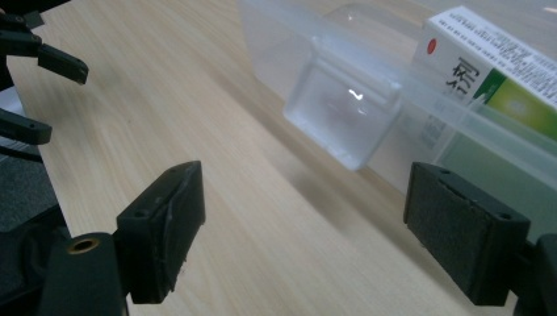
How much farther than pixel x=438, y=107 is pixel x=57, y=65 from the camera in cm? 13.7
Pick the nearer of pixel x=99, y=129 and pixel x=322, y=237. pixel x=322, y=237
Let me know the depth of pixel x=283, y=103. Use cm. 27.7
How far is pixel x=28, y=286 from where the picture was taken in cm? 27.7
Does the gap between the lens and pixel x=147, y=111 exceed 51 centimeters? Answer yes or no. no
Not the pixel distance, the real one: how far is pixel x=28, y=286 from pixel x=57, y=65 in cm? 21.7
